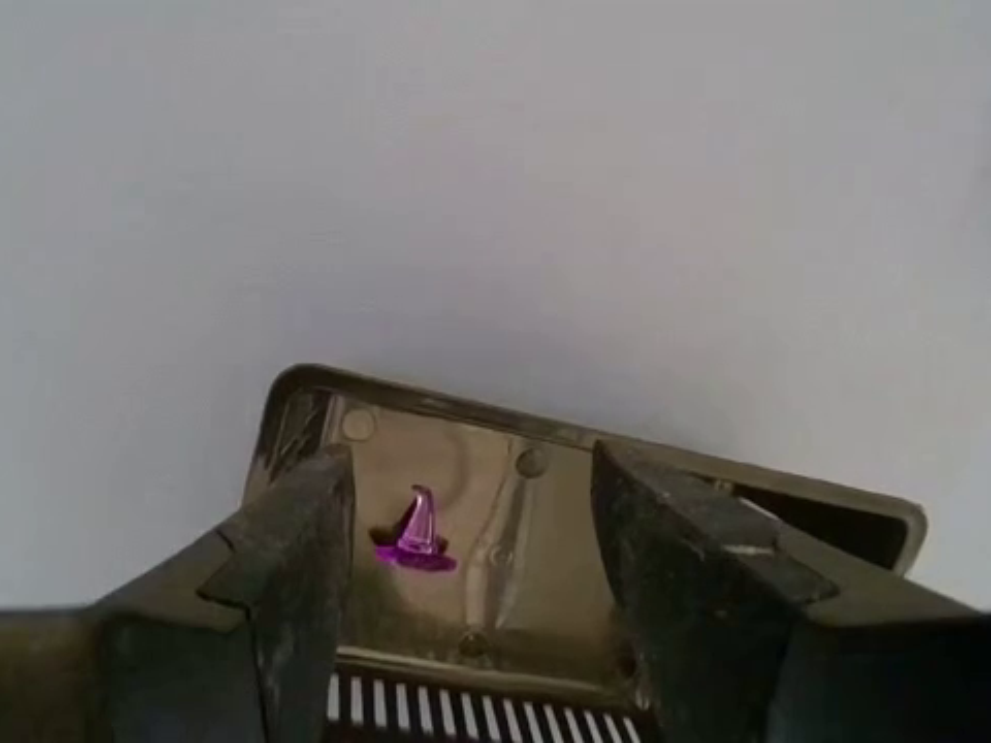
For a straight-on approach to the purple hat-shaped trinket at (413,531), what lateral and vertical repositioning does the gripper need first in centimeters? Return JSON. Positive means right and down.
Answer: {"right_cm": -0.9, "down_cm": 5.2}
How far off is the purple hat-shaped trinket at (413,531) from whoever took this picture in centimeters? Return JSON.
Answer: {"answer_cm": 19.0}
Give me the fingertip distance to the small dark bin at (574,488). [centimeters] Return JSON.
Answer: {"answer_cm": 9.6}
